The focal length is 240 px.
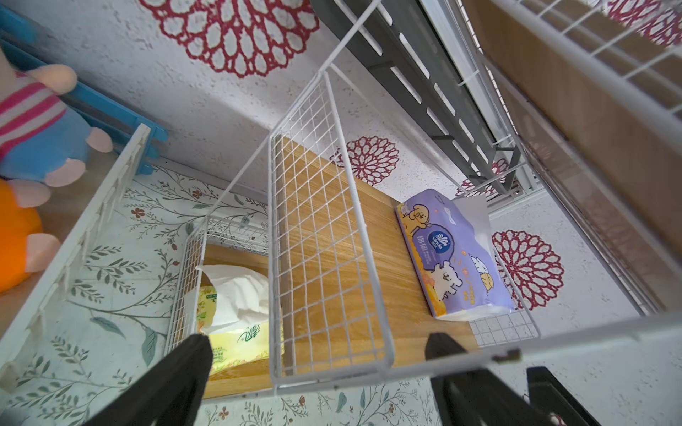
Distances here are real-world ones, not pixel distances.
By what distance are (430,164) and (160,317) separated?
1.897ft

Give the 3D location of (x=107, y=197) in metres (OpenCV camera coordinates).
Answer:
(-0.220, -0.013, 0.241)

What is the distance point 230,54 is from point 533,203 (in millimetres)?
852

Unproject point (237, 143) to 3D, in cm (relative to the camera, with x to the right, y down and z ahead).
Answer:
(-15.8, -11.5, 43.3)

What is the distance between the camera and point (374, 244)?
0.817 ft

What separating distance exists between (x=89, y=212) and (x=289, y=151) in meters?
0.195

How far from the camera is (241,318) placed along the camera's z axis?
28.0 centimetres

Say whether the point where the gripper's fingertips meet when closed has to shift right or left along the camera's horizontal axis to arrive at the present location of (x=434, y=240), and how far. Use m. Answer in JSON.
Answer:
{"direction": "right", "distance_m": 0.126}

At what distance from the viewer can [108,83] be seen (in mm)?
326

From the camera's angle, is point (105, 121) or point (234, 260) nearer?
point (105, 121)

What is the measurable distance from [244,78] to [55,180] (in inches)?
9.46

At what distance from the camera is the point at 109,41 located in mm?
289

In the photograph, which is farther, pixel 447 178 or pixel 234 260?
pixel 447 178

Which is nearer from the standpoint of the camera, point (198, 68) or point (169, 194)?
point (198, 68)

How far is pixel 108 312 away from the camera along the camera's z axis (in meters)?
0.277

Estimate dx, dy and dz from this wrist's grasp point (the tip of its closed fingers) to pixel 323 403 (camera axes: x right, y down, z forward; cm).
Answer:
(-0.1, 25.1, 30.4)

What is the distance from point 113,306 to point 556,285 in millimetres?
928

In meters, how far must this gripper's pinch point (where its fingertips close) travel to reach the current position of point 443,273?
0.205

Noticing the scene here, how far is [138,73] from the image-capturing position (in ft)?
1.055

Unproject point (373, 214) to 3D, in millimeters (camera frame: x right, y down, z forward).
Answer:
(56, 3, 277)

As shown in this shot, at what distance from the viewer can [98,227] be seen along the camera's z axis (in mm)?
262

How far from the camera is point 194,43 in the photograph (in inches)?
12.00

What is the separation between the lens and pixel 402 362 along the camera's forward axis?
7.69 inches

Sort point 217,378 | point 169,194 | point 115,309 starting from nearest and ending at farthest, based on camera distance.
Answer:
1. point 115,309
2. point 217,378
3. point 169,194

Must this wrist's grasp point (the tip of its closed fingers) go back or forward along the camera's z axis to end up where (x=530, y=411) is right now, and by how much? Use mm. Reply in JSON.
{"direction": "back", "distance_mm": 39}

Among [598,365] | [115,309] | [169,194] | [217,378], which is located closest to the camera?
[115,309]

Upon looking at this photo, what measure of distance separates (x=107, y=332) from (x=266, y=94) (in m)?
0.351
